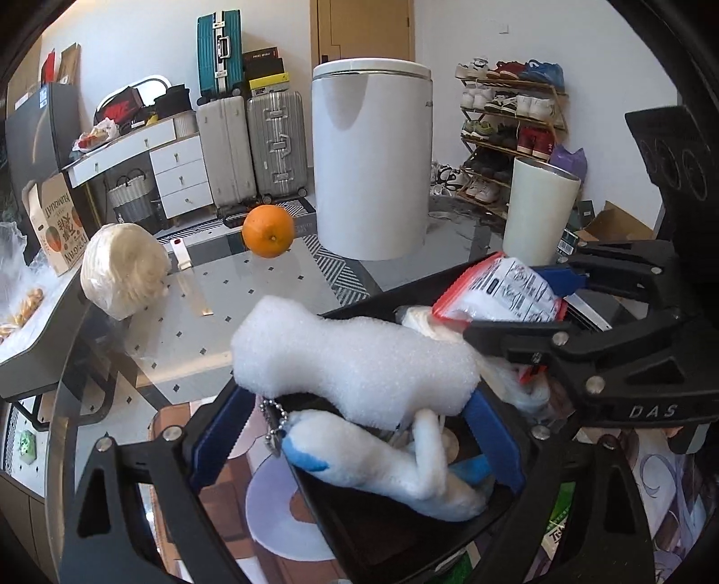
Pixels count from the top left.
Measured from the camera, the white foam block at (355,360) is 3.5 in away.
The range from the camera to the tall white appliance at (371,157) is 9.7 in.
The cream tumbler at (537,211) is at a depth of 9.5 in.
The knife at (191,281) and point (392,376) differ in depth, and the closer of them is point (392,376).
